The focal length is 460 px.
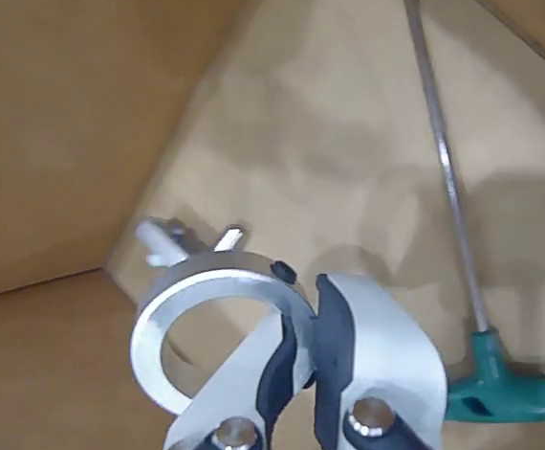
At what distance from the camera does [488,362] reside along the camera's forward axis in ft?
0.540

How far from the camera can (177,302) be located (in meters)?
0.122

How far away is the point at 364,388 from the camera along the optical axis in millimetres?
85

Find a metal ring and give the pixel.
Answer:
(219, 277)

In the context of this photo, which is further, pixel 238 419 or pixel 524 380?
pixel 524 380

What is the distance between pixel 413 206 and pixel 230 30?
11.1 cm

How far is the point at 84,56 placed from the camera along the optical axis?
0.174m

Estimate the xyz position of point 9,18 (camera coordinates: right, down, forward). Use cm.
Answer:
(-7.6, -5.8, 14.6)

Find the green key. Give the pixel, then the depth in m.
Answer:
[540,397], 0.153 m

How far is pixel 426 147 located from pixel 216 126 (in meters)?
0.099

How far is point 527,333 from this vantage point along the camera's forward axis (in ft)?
0.546

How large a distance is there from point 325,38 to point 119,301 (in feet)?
0.577

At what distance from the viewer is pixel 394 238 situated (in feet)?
0.625

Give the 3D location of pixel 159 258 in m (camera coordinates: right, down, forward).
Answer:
(-0.056, 0.017, 0.229)

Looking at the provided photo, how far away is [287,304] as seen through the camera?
0.123m

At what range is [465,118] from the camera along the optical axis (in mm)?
172

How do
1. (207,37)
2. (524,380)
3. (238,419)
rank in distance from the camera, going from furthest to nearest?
1. (207,37)
2. (524,380)
3. (238,419)

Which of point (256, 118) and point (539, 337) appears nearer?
point (539, 337)

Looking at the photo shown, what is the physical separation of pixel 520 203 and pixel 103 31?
0.159m
